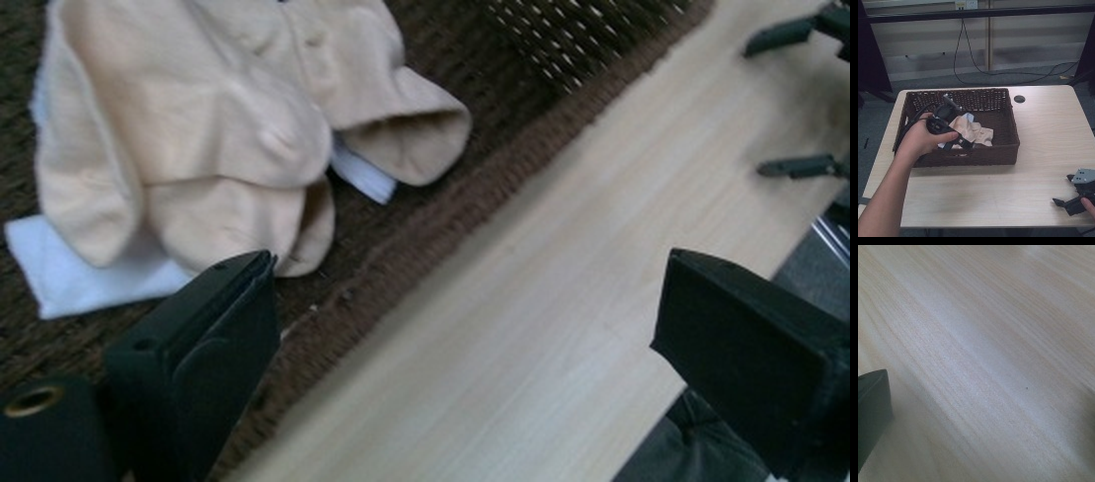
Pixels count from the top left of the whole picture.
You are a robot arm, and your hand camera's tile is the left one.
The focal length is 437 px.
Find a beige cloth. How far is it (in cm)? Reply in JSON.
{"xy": [211, 128], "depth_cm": 18.6}
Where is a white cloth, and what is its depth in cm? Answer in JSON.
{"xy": [71, 276], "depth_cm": 20.1}
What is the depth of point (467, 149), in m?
0.266
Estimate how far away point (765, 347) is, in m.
0.068
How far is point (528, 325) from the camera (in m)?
0.271
